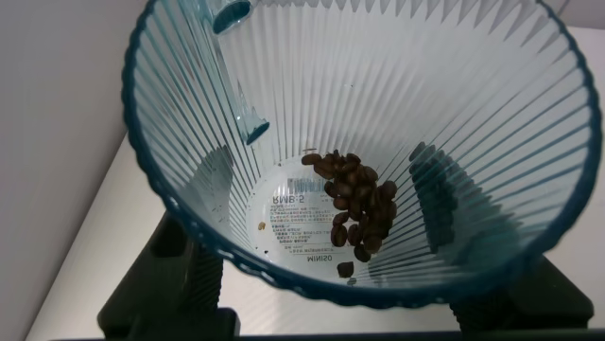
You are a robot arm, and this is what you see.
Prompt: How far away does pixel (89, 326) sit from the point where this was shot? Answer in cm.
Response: 20.1cm

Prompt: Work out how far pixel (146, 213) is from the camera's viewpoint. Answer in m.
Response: 0.235m

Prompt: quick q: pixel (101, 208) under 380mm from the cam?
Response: Yep

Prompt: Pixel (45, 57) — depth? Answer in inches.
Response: 8.2in

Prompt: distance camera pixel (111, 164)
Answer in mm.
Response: 263mm

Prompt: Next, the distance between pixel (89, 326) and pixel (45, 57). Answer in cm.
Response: 18.4cm

